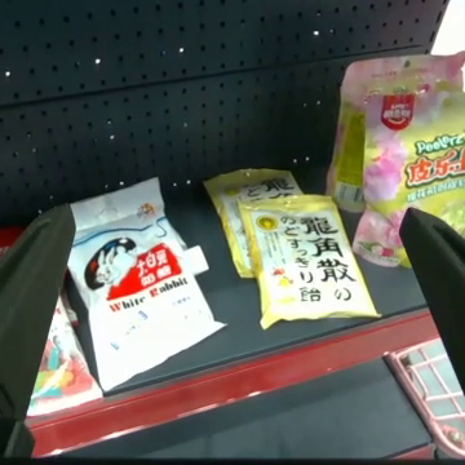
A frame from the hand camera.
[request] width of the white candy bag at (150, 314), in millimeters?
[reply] 124 millimeters
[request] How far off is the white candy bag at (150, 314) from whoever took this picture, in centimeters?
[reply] 45.3 centimeters
